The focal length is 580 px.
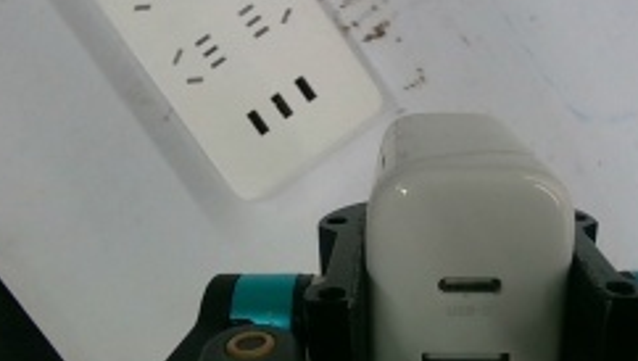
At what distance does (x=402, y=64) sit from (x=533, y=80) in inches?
2.84

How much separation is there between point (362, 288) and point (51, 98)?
0.281 meters

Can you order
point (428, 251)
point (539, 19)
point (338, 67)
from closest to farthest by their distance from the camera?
point (428, 251), point (338, 67), point (539, 19)

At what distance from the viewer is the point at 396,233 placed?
3.22 inches

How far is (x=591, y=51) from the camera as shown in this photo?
30.1 centimetres

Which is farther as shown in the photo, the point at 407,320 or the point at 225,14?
the point at 225,14

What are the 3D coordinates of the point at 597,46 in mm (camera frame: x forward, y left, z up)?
(301, -152, 74)

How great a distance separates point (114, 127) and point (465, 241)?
271mm

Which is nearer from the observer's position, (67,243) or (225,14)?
(225,14)

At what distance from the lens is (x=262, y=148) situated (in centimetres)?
28.3

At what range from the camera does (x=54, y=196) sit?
0.320m

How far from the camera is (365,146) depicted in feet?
1.013

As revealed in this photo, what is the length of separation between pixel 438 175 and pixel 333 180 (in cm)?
23.0

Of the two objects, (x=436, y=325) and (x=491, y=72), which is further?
(x=491, y=72)

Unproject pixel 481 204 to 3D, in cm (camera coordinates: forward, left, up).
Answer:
(7.9, -2.3, -0.3)

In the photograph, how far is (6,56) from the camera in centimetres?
32.2

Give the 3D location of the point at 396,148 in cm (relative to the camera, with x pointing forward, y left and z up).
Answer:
(9.3, -1.3, 0.5)

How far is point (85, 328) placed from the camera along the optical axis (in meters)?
0.318

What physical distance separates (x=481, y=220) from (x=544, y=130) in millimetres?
246

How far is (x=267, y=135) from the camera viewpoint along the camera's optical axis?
0.283 metres

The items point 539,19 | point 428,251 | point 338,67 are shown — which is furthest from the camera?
point 539,19

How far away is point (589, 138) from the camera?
0.300 m

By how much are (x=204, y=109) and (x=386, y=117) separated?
9.3 cm
